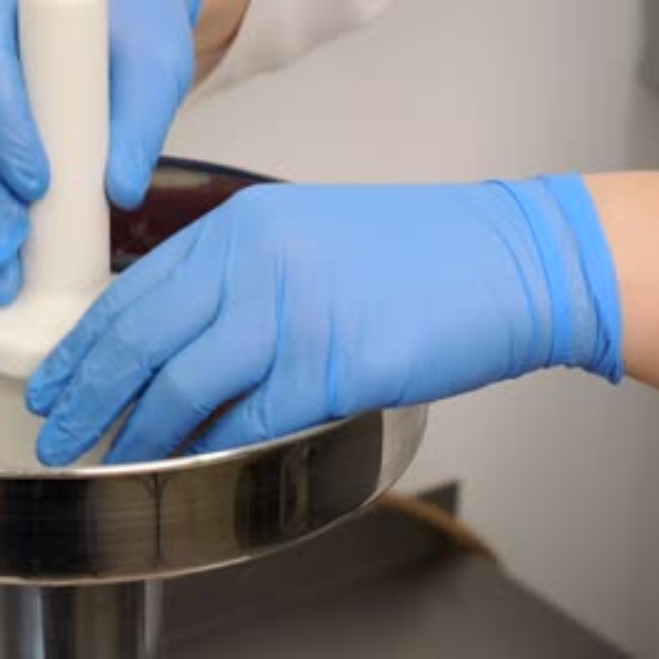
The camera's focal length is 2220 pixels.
Jaw opening for the blue latex glove located at (333,310)? Roughly is fine. -> 82 millimetres.
How far into the scene is the blue latex glove located at (333,310), counting from the camera? Roughly is fine. -> 790 millimetres.
